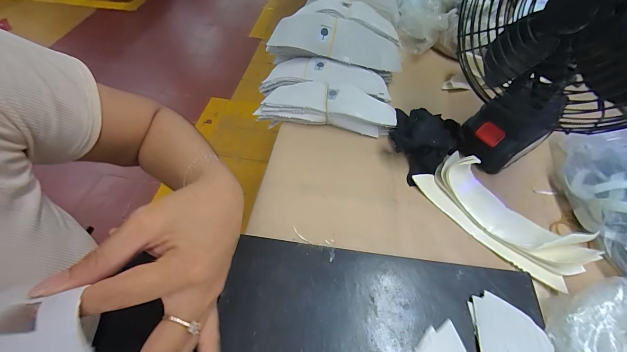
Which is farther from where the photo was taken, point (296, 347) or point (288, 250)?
point (288, 250)

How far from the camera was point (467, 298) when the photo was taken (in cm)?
26.8

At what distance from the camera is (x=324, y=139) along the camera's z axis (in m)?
0.420

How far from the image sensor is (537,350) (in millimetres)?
236

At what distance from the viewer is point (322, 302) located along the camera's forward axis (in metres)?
0.268

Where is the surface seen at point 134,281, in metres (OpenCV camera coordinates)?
(-0.095, 0.056, 0.146)

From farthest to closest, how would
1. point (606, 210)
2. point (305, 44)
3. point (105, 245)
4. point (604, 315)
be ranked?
1. point (305, 44)
2. point (606, 210)
3. point (604, 315)
4. point (105, 245)

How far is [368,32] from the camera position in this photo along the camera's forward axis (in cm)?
42.4

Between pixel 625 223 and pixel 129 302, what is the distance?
46.2 centimetres

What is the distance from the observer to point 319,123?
42.2 centimetres

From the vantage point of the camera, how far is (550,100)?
1.006 feet

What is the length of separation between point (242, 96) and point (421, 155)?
1489 millimetres

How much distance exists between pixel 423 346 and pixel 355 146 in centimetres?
25.9

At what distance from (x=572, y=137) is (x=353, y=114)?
301mm

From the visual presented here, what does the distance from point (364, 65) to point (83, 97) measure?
0.360 m

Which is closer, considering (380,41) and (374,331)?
(374,331)

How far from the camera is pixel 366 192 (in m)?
0.366

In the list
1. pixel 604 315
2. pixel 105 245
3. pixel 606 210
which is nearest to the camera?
pixel 105 245

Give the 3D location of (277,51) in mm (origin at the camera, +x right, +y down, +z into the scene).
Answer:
(-63, -216, 479)

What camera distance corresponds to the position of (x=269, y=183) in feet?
1.225

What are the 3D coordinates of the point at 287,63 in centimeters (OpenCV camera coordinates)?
(-4.4, -19.0, 46.6)

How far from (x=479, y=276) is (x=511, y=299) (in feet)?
0.102

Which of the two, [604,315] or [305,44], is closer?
[604,315]
